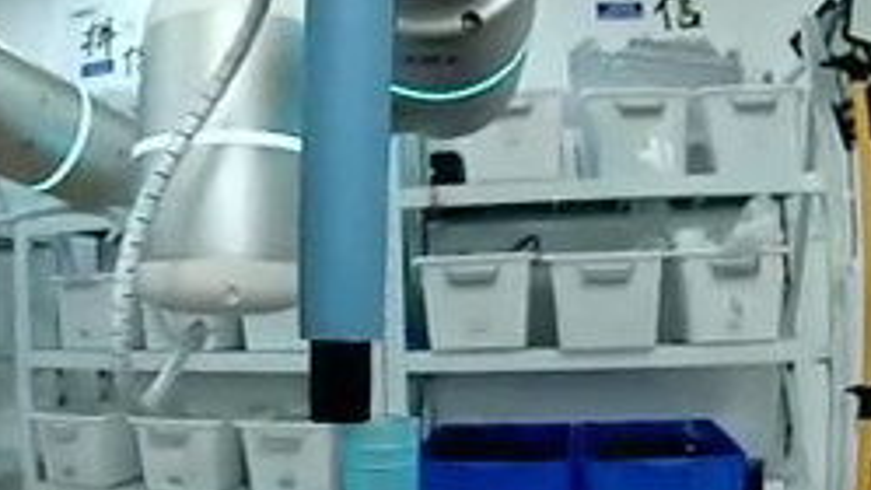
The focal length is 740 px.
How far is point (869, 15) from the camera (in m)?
1.357
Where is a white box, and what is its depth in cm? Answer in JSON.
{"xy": [470, 288], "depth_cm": 178.3}
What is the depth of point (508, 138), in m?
1.814
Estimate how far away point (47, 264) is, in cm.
252.7
